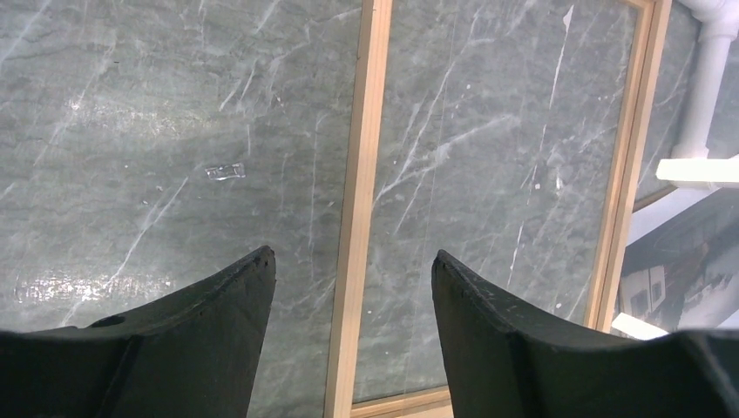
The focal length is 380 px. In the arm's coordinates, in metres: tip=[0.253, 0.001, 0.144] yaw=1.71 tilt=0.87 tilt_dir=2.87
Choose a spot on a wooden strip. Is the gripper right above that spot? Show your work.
Wooden strip: at (360, 124)
Going straight down, the gripper lands at: (280, 216)
Error right in the picture ~ 0.054 m
Error up in the picture ~ 0.066 m
Picture right, in the arm's axes = (cos(yaw), sin(yaw)) = (cos(1.71), sin(1.71)) = (-0.139, 0.990)
Picture up, in the arm's axes = (-sin(yaw), cos(yaw)) = (-0.990, -0.139)
Move = error right * picture right + error up * picture up = 0.054 * (-0.139, 0.990) + 0.066 * (-0.990, -0.139) = (-0.073, 0.044) m
Goal = tip + move = (0.253, 0.001) + (-0.073, 0.044) = (0.180, 0.045) m
Length of the move = sqrt((-0.073)**2 + 0.044**2) = 0.085 m
Lined up (within 0.02 m)? 0.085 >= 0.02, so no
